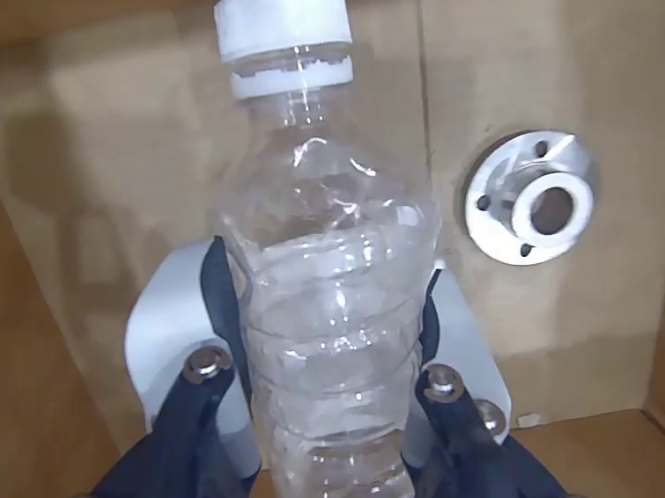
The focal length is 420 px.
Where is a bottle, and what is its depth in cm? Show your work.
Pixel: (328, 236)
Edges: (234, 281), (435, 242)
Size in pixels = √((435 - 234)² + (281 - 242)²) = 205 px
Physical size ≈ 5.8 cm
Depth = focal length × physical size / size in pixels = 420 × 5.8 / 205 = 11.9 cm
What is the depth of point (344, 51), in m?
0.11
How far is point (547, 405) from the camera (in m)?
0.22
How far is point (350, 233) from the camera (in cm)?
10.9
